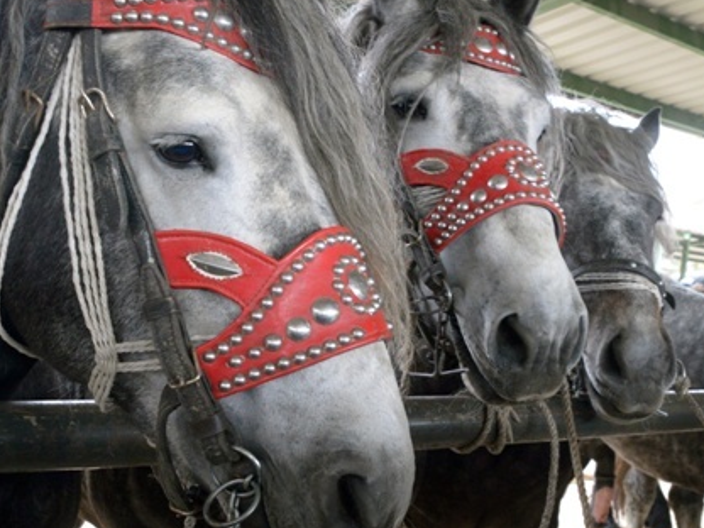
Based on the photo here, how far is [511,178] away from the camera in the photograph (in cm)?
206

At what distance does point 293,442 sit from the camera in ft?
3.48

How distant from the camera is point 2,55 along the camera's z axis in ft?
4.31

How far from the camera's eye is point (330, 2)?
1.56 meters

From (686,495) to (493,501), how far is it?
338 cm

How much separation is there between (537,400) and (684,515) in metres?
4.15

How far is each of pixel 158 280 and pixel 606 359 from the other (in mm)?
1751

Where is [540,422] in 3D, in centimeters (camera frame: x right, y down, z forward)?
(45, 38, 206)

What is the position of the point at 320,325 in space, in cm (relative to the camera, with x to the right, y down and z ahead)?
(-4, 8, 108)

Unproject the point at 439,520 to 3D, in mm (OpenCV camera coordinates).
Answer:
(274, 809, 2733)

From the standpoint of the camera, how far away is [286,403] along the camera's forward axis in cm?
107

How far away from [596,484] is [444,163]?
5232 mm

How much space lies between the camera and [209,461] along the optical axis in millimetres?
1091

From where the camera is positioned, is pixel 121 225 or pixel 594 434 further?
pixel 594 434

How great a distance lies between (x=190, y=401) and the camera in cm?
109

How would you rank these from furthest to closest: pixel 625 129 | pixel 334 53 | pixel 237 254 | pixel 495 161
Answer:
pixel 625 129
pixel 495 161
pixel 334 53
pixel 237 254

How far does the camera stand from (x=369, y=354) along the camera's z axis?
1.11 m

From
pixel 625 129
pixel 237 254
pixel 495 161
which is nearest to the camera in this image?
pixel 237 254

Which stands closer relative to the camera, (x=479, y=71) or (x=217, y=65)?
(x=217, y=65)

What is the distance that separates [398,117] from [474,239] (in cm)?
49

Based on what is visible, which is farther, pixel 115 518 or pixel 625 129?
pixel 625 129

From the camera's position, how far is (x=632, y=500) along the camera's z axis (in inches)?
229

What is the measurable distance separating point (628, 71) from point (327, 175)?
8272mm
